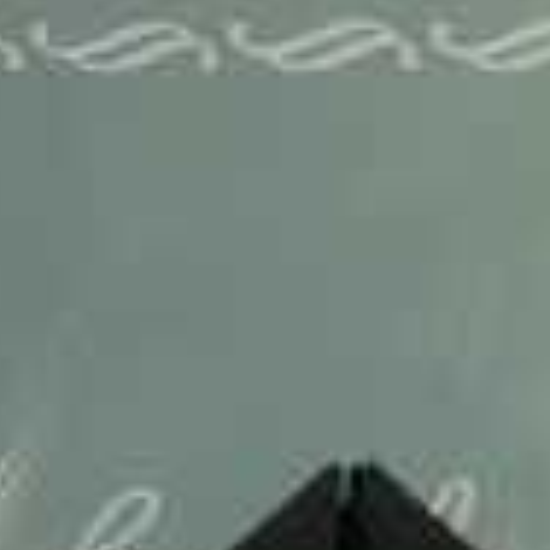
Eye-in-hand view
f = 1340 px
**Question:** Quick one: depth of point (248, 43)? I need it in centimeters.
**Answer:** 25.6 centimetres.

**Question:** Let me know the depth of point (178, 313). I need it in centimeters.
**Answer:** 28.2 centimetres.

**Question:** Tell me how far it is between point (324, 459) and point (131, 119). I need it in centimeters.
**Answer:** 8.6 centimetres.

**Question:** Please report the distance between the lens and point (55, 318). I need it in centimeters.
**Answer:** 28.7 centimetres.

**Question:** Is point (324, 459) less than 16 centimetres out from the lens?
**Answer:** No.

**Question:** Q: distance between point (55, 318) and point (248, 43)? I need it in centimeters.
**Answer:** 7.4 centimetres.

